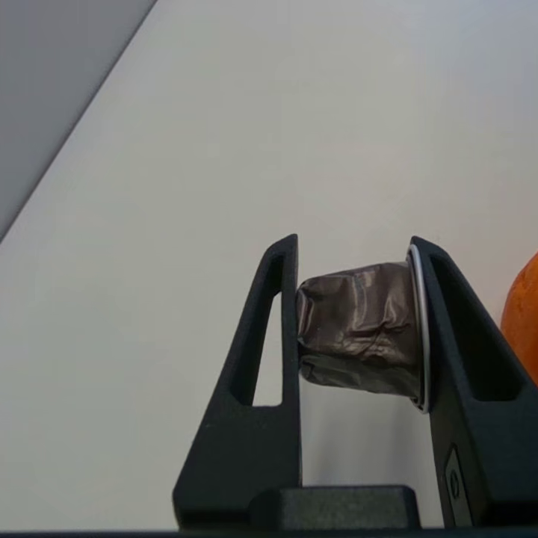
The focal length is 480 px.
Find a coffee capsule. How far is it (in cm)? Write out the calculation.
Location: (359, 329)
Endpoints: (354, 269), (364, 391)
Apparent size = √((364 - 354)² + (391 - 269)²) = 122 px
Actual size ≈ 3.6 cm
Depth = focal length × actual size / apparent size = 480 × 3.6 / 122 = 14.2 cm
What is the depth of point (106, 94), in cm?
26.5
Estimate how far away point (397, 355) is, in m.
0.132
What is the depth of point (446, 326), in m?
0.121
